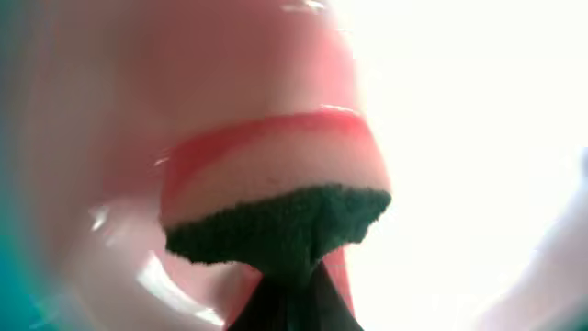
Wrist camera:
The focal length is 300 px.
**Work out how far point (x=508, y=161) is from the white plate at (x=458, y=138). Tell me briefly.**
The estimated distance from the white plate at (x=458, y=138) to point (x=508, y=161) is 0.9 inches.

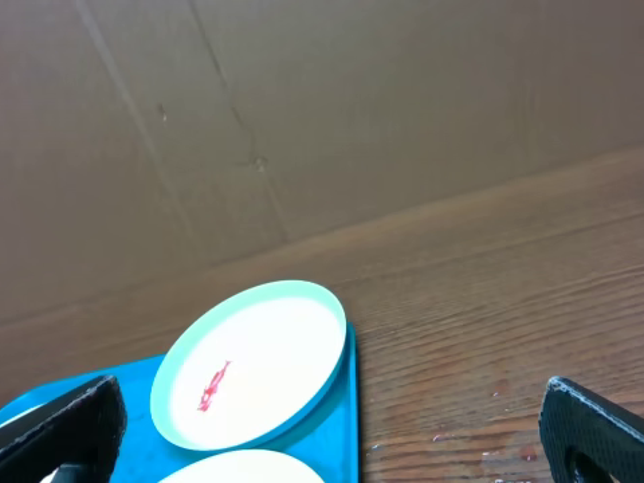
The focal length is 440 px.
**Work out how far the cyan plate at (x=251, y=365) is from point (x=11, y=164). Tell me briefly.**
The estimated distance from point (x=11, y=164) to the cyan plate at (x=251, y=365) is 20.9 inches.

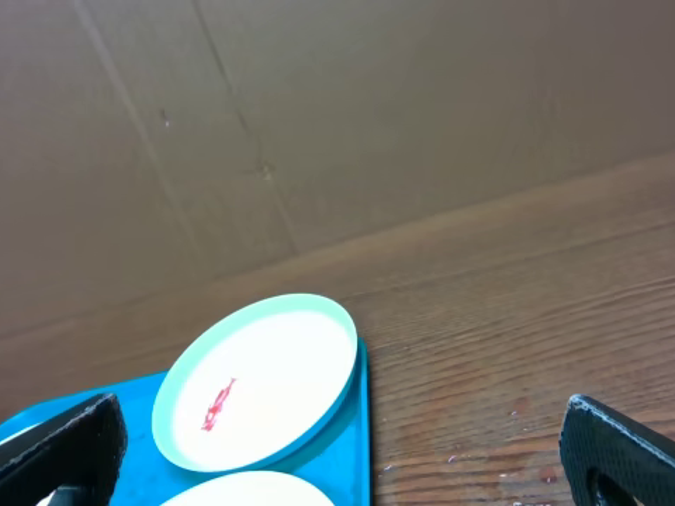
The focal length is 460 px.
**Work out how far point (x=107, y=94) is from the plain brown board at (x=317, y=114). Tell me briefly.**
The estimated distance from the plain brown board at (x=317, y=114) to point (x=107, y=94) is 10.9 inches.

